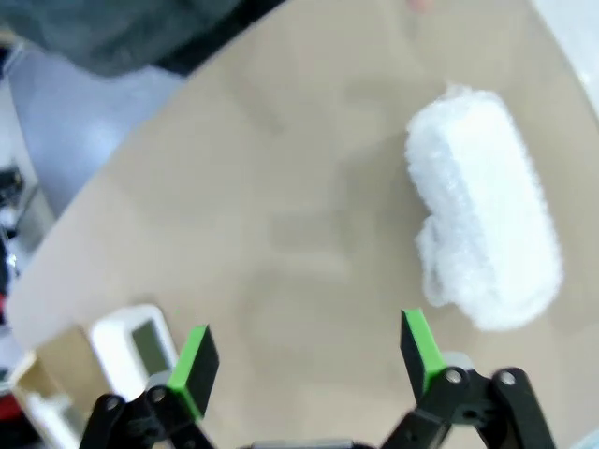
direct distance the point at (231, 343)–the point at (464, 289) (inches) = 9.2
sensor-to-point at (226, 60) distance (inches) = 11.1
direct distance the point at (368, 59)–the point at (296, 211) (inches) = 5.7
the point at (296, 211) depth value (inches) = 11.5
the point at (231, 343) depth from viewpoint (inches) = 13.1
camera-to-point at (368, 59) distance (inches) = 10.0
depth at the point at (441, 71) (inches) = 9.5
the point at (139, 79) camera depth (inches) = 52.6
